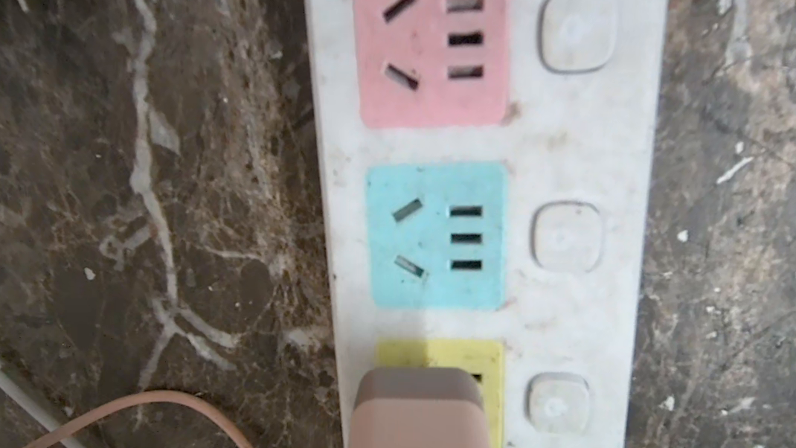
Question: Which vertical line of a 3x3 composition grid lies closer to the long white power strip: left or right?
Answer: right

Question: Sweeping your eyes across from the left edge, would the long white power strip be seen before or after the midpoint?
Answer: after

Question: If you slide a card upward over the picture from the bottom, which of the free light blue socket at <437, 236> or the long white power strip disappears later?
Answer: the free light blue socket

